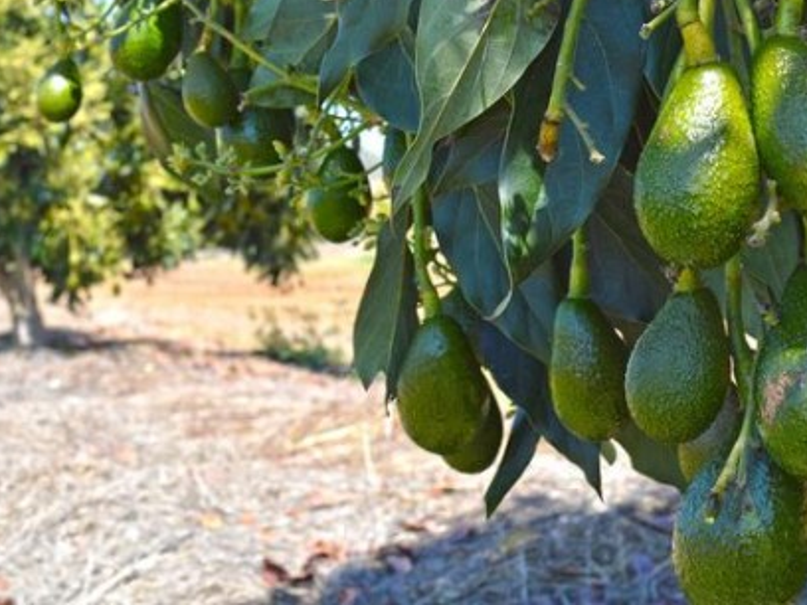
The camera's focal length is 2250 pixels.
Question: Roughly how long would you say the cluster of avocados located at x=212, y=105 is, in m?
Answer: around 0.214 meters

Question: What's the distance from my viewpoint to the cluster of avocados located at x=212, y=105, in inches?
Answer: Close to 60.6 inches.

